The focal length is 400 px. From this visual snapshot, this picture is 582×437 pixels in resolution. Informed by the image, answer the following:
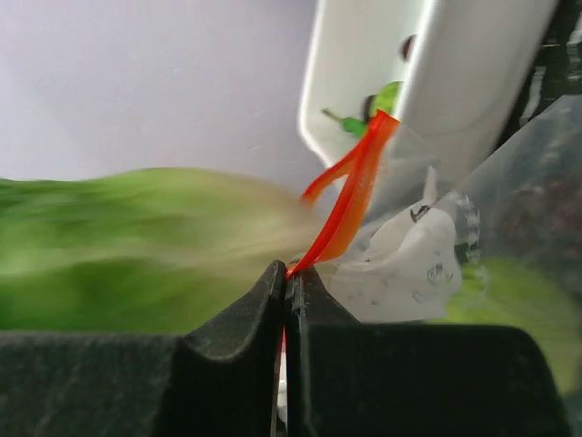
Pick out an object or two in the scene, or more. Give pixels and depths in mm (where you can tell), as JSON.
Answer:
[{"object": "zip-top bag", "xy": [560, 182], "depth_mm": 307}, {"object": "orange-red zipper", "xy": [351, 196]}]

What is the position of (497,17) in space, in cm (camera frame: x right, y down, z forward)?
(17.5, -17.0, 32.4)

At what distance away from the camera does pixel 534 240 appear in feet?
0.99

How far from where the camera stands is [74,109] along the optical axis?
63.1 cm

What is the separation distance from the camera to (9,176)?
24.94 inches

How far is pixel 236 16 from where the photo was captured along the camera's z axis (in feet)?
2.12

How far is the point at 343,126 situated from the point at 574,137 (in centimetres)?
32.9

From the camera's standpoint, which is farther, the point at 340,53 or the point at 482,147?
the point at 340,53

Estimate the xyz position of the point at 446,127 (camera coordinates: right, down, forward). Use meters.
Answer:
(0.147, -0.087, 0.367)

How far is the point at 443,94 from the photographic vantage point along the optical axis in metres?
0.35

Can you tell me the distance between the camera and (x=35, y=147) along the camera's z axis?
0.63 metres

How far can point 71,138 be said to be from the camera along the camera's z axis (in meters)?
0.64

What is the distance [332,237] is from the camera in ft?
0.47

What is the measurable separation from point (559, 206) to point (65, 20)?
681 millimetres

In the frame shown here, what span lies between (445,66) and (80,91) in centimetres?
54.9

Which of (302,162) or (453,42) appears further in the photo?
(302,162)

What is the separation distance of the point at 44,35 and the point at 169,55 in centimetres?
17.5

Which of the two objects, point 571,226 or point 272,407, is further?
point 571,226
